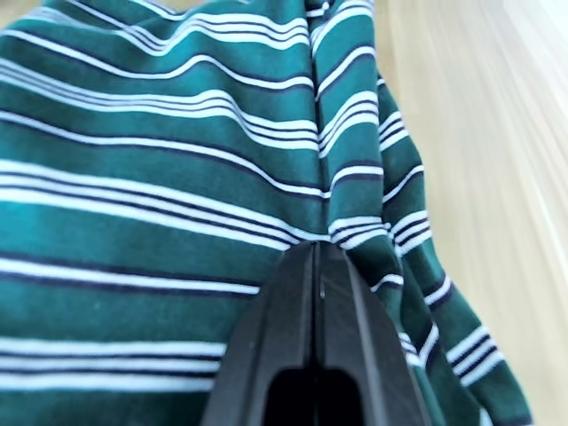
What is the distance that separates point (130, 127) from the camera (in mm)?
102

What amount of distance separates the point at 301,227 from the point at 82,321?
7.3 cm

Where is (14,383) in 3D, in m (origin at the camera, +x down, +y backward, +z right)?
(0.041, -0.070, -0.074)

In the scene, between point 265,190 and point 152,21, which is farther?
point 152,21

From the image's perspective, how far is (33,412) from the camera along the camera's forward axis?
2.73 inches

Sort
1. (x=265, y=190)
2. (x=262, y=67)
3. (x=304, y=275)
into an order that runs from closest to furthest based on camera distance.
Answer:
1. (x=304, y=275)
2. (x=265, y=190)
3. (x=262, y=67)

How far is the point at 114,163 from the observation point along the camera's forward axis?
9.3 cm

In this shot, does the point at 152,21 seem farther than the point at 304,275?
Yes

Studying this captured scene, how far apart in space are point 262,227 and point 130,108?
0.242ft

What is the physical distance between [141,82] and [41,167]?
0.187 ft

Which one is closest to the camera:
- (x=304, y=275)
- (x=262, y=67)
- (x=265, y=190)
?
(x=304, y=275)

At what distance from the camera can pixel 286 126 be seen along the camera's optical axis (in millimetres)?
118

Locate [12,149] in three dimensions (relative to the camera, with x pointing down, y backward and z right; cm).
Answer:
(-2.6, -8.9, -9.3)

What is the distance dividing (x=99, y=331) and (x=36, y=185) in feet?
0.170

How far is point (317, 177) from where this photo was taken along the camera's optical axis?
0.109m

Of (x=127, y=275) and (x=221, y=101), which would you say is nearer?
(x=127, y=275)

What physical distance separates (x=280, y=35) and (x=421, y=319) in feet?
0.489

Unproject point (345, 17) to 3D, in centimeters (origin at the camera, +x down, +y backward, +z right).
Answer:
(-10.1, -12.9, 2.6)

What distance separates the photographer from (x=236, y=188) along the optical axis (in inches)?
3.80

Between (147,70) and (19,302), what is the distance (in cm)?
10.8

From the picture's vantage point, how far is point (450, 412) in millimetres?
84

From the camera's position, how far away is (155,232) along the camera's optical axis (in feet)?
0.281

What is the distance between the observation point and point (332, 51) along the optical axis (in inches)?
5.10
